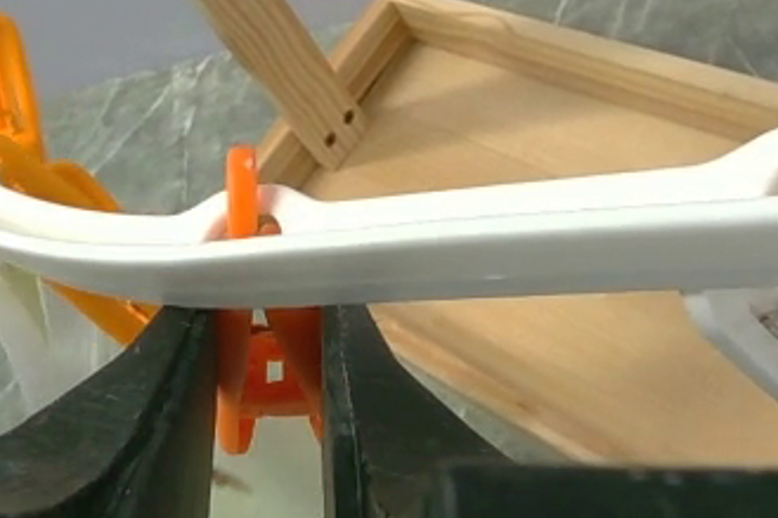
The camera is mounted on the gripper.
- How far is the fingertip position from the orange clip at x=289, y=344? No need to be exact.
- approx 4 centimeters
